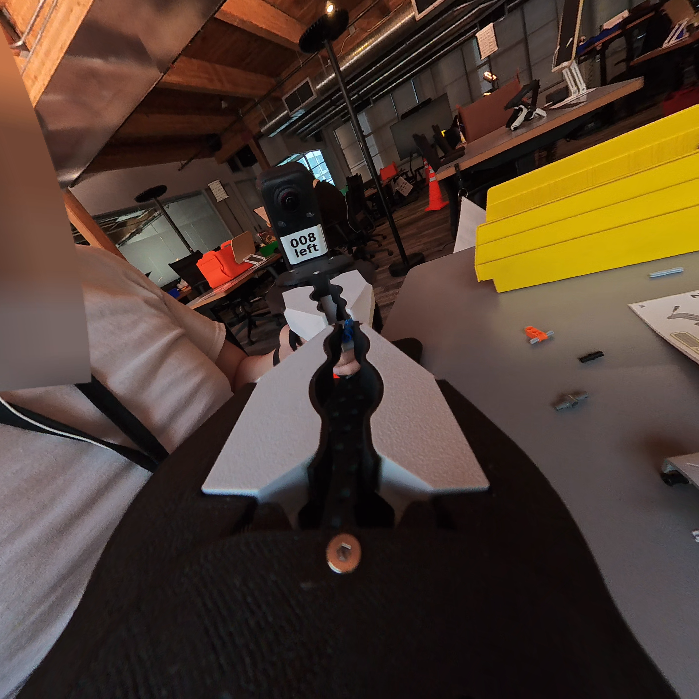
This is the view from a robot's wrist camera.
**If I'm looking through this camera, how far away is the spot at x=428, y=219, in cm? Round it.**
449 centimeters.

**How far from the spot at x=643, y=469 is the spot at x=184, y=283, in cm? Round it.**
439 centimeters.

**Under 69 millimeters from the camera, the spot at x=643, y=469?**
No.

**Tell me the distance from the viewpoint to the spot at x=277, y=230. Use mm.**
258 millimeters.

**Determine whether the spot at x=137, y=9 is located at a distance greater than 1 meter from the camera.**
Yes.

